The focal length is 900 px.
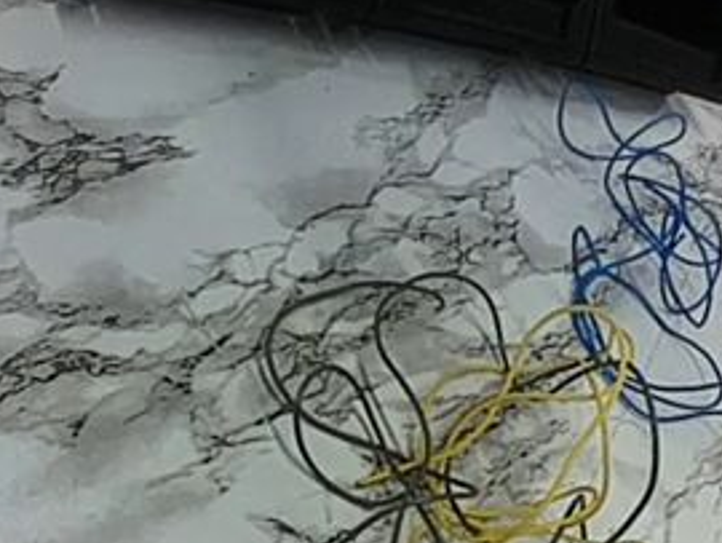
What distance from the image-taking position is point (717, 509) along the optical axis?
32.8 centimetres

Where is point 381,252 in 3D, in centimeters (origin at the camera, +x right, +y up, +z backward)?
(0.7, 0.7, -32.6)

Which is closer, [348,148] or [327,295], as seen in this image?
[327,295]

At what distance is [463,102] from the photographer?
0.41 m

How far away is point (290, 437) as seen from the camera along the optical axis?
26.5 cm

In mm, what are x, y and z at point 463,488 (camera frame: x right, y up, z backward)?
(33, -69, -281)

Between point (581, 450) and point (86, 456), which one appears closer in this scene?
point (86, 456)

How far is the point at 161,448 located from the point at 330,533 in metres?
0.05

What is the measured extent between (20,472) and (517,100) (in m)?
0.30

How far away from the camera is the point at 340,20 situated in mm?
401

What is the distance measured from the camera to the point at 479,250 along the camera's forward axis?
0.35 metres

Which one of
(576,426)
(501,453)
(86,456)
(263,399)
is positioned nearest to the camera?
(86,456)

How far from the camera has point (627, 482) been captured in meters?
0.32

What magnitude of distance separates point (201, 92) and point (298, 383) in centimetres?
12.3

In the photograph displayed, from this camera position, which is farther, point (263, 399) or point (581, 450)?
point (581, 450)

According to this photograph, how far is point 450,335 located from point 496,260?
49 millimetres

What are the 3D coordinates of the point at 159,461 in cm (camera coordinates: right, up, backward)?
(-5.6, -5.2, -24.1)

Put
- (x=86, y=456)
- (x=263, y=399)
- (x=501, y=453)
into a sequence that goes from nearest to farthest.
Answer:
(x=86, y=456) → (x=263, y=399) → (x=501, y=453)

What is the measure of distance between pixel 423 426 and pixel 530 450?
0.144ft

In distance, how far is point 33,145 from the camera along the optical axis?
0.929ft

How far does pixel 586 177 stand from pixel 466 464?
0.601 ft

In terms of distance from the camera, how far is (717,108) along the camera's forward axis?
0.54 m

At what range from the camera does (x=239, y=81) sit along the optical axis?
0.34 m
